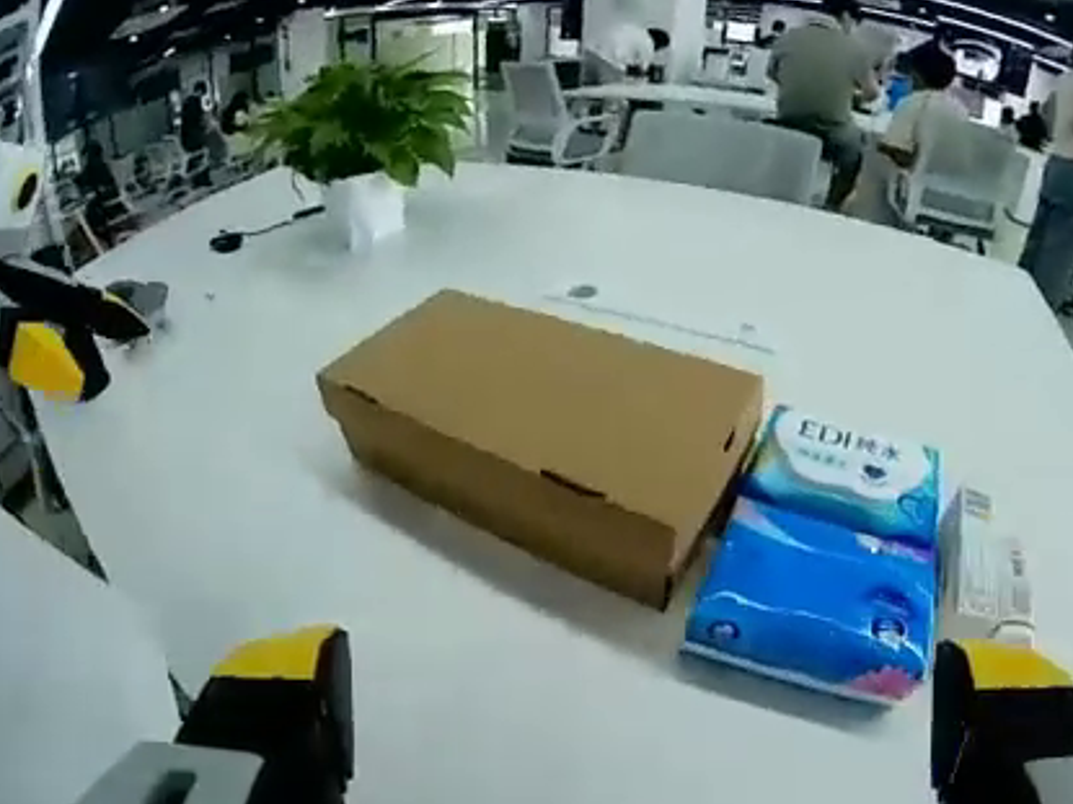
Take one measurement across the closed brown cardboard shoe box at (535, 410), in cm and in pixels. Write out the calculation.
True span: about 16.9 cm
Opposite edges: (483, 528), (574, 325)
Apparent span = sqrt((574 - 483)^2 + (528 - 325)^2) = 222 px
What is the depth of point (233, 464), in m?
0.425
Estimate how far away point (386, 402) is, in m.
0.358
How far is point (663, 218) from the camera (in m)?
0.915
